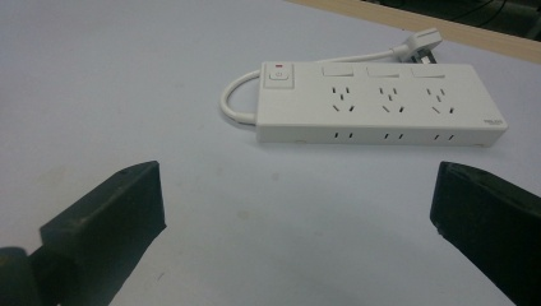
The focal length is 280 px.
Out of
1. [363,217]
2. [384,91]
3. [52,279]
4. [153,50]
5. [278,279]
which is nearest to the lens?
[52,279]

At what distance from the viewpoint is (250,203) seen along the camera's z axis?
0.717 feet

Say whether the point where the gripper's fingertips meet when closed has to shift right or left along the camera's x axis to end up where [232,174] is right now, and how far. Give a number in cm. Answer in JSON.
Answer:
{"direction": "left", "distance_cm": 4.0}

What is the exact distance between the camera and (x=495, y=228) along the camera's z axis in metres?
0.070

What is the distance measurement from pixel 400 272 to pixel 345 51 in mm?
248

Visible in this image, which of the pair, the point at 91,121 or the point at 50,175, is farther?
the point at 91,121

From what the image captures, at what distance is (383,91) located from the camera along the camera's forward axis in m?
0.256

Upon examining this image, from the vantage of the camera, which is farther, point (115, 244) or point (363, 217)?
point (363, 217)

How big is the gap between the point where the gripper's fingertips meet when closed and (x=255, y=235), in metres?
0.108

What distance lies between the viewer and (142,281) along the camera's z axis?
0.186m

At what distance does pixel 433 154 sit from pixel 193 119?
0.223 meters

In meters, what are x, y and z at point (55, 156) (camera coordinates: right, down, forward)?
(-0.193, 0.003, 0.247)

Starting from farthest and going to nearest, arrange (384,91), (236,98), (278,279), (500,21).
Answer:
(500,21)
(236,98)
(384,91)
(278,279)

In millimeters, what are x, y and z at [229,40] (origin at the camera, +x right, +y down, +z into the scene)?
(-52, -142, 349)

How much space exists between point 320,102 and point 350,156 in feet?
0.178

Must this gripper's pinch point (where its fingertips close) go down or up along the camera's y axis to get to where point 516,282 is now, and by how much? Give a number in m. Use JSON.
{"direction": "down", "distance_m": 0.025}

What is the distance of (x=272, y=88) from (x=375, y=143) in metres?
0.106

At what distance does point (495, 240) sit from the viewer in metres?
0.070

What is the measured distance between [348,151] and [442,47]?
0.202 meters

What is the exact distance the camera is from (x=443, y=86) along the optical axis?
259mm

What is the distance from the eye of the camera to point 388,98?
0.251 m

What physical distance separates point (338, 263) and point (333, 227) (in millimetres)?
26

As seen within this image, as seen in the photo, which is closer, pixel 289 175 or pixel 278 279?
pixel 278 279

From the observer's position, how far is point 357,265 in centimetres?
19.0

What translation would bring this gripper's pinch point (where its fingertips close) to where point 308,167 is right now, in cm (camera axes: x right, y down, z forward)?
(2.4, 0.6, 12.5)

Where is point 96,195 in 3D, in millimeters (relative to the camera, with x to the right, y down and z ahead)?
(-43, 11, 69)

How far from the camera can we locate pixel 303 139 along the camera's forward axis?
0.248 metres
